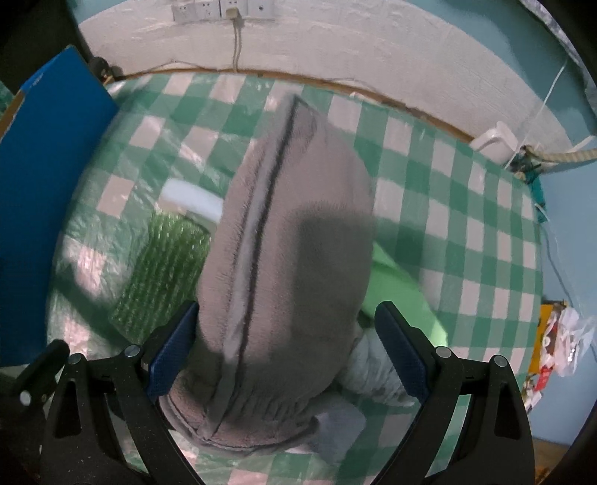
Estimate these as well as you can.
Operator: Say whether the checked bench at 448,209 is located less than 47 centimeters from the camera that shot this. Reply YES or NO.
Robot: YES.
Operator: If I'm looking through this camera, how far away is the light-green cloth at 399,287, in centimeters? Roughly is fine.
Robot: Approx. 18 centimeters.
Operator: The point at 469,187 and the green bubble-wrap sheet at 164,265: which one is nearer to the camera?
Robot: The green bubble-wrap sheet at 164,265.
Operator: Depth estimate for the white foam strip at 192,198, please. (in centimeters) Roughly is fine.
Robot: Approx. 17 centimeters.
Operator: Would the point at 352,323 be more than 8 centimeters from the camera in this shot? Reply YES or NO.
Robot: YES.
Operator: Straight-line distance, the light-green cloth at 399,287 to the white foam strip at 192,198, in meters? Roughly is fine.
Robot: Approx. 0.18 meters.
